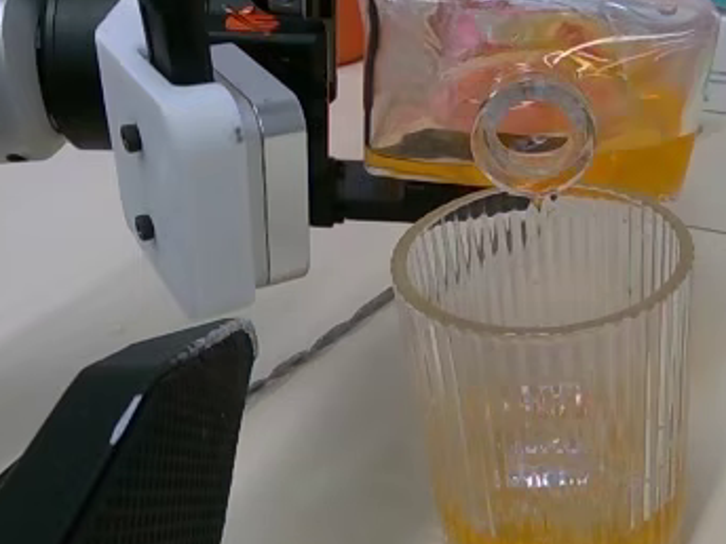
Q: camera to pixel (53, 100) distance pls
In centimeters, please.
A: 21.4 cm.
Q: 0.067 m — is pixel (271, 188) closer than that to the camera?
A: Nope.
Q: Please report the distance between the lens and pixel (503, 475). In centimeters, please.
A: 18.7 cm.
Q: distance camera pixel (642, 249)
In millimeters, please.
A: 196 mm.
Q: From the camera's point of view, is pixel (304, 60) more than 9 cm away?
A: Yep.
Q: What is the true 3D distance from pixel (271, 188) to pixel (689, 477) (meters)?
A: 0.154 m.
